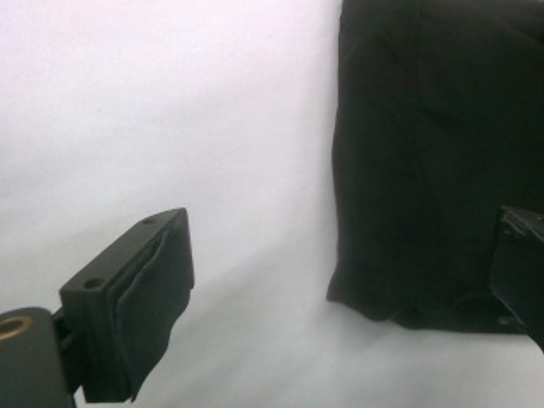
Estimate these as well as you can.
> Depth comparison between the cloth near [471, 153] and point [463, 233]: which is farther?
cloth near [471, 153]
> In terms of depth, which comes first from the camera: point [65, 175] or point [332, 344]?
point [332, 344]
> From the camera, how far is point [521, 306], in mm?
76
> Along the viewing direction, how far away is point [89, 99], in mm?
162
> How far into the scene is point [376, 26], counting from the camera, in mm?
188
